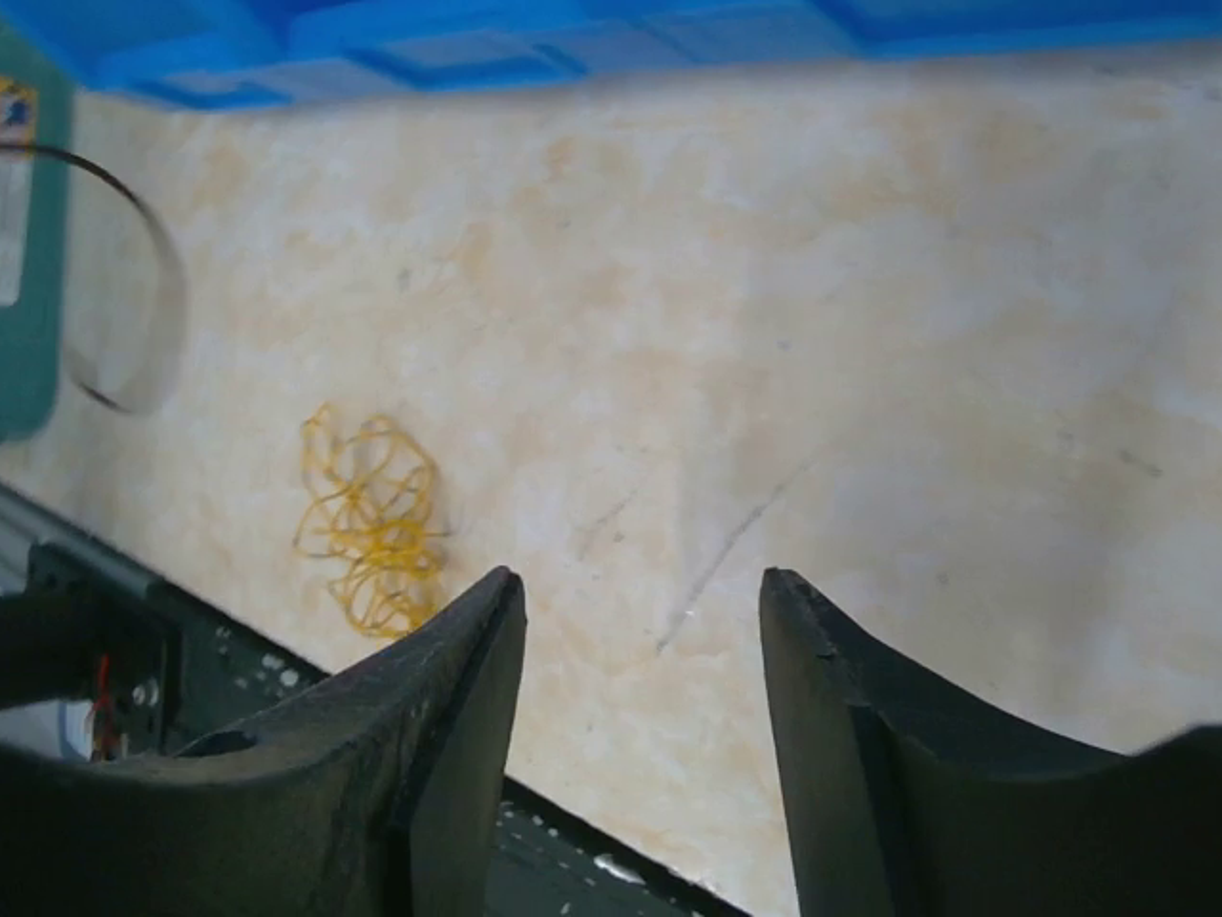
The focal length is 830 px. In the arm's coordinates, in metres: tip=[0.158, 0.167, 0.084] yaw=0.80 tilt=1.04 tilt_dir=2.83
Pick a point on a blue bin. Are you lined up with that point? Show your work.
Blue bin: at (209, 56)
Spot straight below the gripper: (831, 548)
Gap right in the image ≈ -0.208 m
Gap up in the image ≈ 0.165 m
Image right, in the arm's axes = (cos(yaw), sin(yaw)) = (cos(0.80), sin(0.80)) = (0.697, 0.717)
Image up, in the arm's axes = (-sin(yaw), cos(yaw)) = (-0.717, 0.697)
Move = gap right · image right + gap up · image up = -0.208 · (0.697, 0.717) + 0.165 · (-0.717, 0.697) = (-0.263, -0.034) m
Goal = tip + move = (0.158, 0.167) + (-0.263, -0.034) = (-0.105, 0.133) m
Length of the move = √((-0.263)² + (-0.034)²) = 0.265 m
Lined up (within 0.02 m)? 0.265 ≥ 0.02, so no
